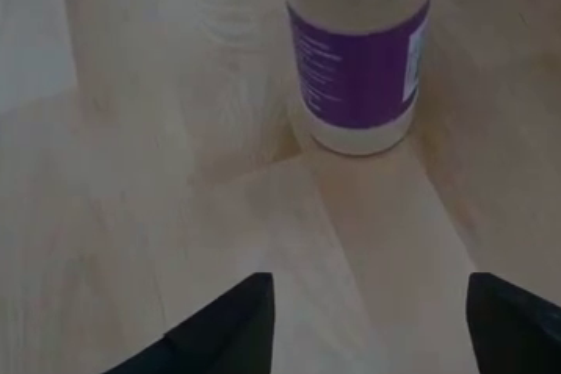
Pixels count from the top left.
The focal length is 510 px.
State the distance between the gripper fingertips and the purple label. Answer: 7.9 centimeters.
